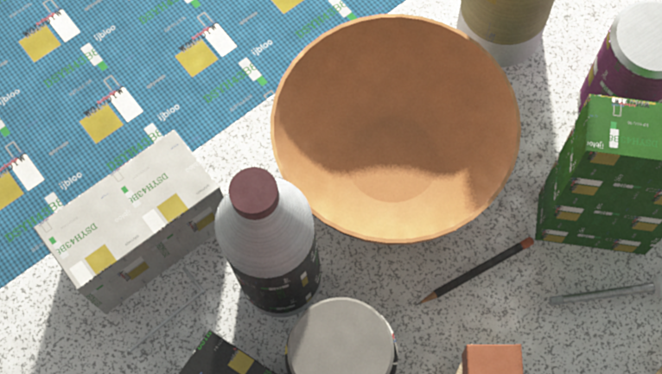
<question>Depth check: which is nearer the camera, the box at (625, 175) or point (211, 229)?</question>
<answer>Measured from the camera, the closer of the box at (625, 175) and point (211, 229) is the box at (625, 175).</answer>
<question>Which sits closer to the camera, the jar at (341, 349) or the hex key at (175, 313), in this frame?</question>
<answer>Of the jar at (341, 349) and the hex key at (175, 313), the one in front from the camera's view is the jar.</answer>
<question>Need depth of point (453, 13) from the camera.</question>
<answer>From the viewpoint of this photo, point (453, 13) is 836 mm away.</answer>
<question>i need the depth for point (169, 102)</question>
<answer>The estimated depth of point (169, 102) from the camera is 1776 mm.</answer>
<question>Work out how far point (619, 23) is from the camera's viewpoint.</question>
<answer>Point (619, 23) lies at roughly 689 mm from the camera.</answer>
